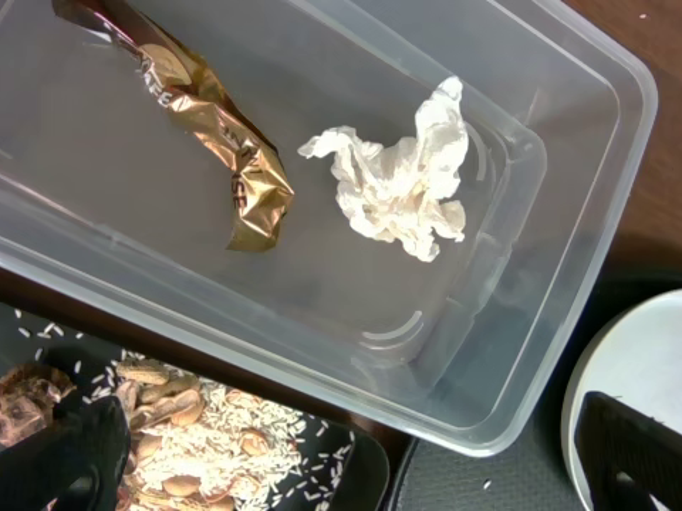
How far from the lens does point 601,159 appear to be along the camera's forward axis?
0.686ft

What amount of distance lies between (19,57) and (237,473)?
0.256 m

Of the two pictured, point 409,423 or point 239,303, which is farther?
point 239,303

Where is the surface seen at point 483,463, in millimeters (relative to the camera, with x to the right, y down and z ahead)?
(95, 138, 302)

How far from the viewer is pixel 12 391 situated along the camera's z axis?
234mm

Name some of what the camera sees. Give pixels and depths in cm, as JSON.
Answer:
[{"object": "white tissue", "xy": [397, 179], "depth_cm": 24.0}, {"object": "gold wrapper", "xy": [220, 142], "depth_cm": 24.0}]

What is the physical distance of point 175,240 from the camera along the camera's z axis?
26.0 cm

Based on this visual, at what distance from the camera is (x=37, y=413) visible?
0.231m

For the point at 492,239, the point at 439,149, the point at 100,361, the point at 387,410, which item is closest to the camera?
the point at 387,410

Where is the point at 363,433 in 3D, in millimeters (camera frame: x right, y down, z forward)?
(14, 110, 283)

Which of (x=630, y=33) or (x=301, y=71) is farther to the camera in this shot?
(x=630, y=33)

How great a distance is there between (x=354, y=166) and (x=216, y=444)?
0.176 metres

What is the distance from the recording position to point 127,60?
0.832ft

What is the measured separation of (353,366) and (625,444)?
0.204 metres

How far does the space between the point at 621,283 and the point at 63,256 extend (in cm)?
33.1

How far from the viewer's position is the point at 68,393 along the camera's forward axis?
250mm

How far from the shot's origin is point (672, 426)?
326 millimetres

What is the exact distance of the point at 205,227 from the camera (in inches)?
10.36
